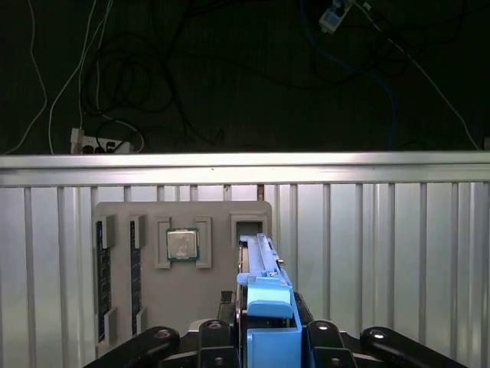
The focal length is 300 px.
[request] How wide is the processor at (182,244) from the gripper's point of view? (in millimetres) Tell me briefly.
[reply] The span of the processor at (182,244) from edge to edge is 37 millimetres.
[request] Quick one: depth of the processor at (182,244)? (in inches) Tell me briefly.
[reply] The processor at (182,244) is at a depth of 13.5 inches.
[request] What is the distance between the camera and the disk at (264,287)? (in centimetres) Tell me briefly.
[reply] From where the picture was taken, the disk at (264,287) is about 12.9 centimetres away.
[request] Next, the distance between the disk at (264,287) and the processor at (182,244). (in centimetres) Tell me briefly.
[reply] The 3D distance between the disk at (264,287) and the processor at (182,244) comes to 22.9 centimetres.
